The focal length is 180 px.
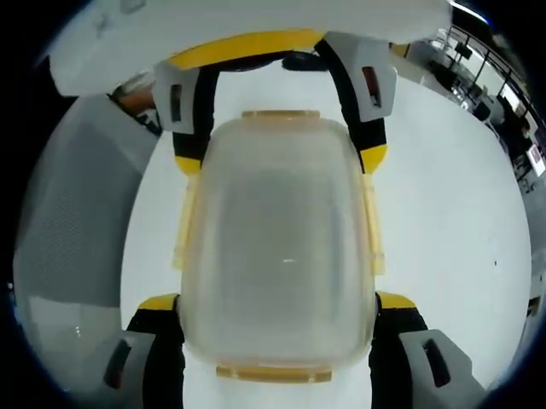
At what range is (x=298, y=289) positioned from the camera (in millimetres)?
108

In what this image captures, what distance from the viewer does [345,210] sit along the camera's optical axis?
0.121 meters

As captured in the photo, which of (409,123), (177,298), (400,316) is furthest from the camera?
(409,123)

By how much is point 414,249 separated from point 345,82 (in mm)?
180

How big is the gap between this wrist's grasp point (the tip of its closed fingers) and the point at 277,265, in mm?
24

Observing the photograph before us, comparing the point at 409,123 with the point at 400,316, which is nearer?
the point at 400,316

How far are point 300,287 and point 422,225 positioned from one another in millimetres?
168

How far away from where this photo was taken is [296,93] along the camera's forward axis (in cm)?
24.9

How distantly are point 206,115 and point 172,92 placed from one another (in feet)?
0.092

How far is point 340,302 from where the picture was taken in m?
0.099

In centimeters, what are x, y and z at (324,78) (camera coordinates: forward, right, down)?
(27.0, 9.3, -25.1)

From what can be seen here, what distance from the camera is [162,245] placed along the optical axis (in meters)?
0.166

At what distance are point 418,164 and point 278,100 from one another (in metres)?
0.230

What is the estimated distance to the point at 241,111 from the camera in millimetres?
235

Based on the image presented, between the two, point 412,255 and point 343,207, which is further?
point 412,255

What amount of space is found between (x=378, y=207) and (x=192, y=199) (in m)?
0.177

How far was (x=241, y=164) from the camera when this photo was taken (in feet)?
0.451

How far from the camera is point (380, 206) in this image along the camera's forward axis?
17.2 cm

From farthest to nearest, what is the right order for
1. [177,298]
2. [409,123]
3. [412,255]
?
[409,123] > [412,255] > [177,298]

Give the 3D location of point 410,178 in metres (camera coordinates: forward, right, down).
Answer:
(0.184, 0.175, -0.040)

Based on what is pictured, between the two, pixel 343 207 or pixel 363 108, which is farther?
pixel 343 207

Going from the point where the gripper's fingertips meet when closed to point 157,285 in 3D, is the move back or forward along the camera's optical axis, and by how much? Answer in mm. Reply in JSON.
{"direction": "forward", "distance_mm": 23}

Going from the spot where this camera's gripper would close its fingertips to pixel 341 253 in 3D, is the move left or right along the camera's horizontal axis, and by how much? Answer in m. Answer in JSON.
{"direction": "right", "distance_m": 0.033}

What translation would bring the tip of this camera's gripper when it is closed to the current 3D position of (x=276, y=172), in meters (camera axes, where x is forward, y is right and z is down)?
(0.011, -0.011, -0.084)

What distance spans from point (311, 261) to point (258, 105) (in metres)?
0.232

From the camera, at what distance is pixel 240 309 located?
0.101 meters

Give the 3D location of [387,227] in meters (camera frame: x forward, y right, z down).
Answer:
(0.163, 0.117, 0.019)
